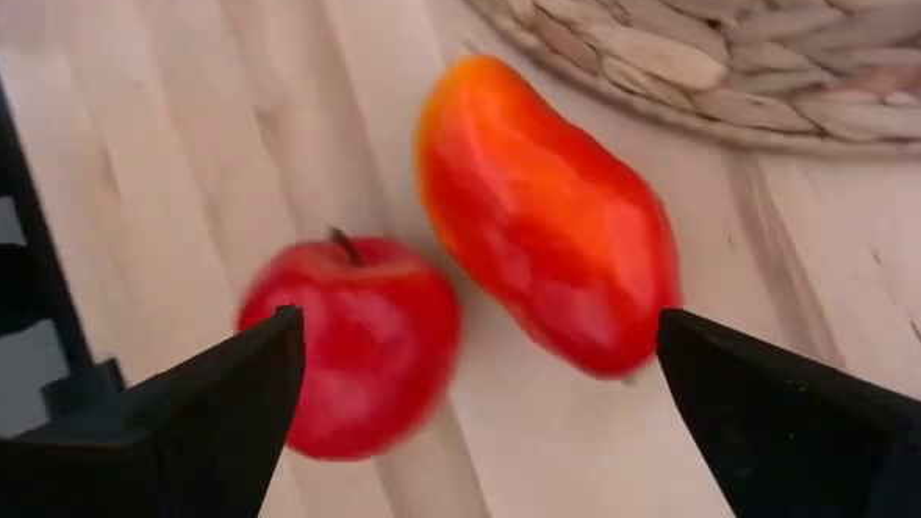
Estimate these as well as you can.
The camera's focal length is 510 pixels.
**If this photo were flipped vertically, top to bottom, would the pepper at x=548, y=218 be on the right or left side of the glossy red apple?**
right

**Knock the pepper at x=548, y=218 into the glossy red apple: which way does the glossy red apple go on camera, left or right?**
left

